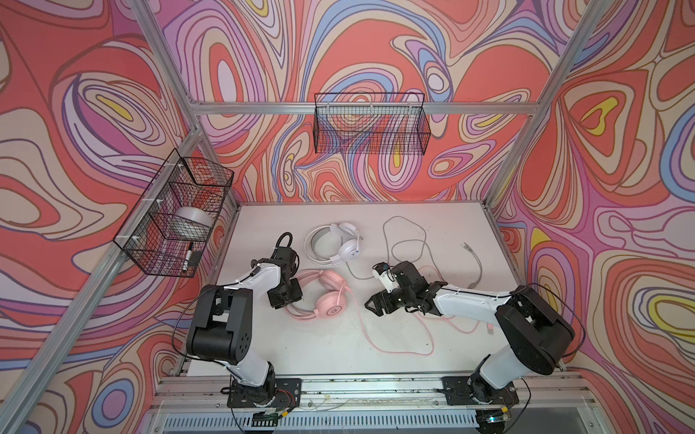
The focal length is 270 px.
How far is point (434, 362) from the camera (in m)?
0.803
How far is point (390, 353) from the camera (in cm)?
82.0
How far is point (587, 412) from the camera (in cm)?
72.0
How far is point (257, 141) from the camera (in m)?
1.040
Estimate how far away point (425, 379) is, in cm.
77.9
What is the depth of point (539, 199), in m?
0.945
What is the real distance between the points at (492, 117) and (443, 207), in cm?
42.9
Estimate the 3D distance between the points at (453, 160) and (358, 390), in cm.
94.2
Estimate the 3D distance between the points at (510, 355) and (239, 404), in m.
0.688
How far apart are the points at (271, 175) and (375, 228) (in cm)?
50.9
